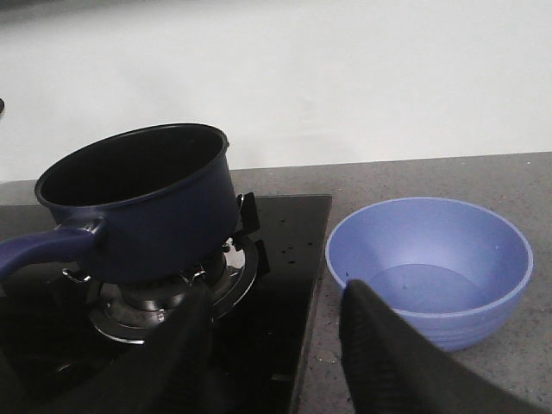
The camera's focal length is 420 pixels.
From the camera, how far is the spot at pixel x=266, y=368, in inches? 13 inches
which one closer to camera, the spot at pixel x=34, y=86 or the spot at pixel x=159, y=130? the spot at pixel x=159, y=130
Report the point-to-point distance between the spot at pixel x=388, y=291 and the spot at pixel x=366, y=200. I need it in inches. 7 inches
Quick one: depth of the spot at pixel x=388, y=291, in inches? 15 inches
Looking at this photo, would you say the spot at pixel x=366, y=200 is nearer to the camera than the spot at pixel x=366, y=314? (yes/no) no
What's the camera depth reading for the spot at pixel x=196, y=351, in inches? 4 inches
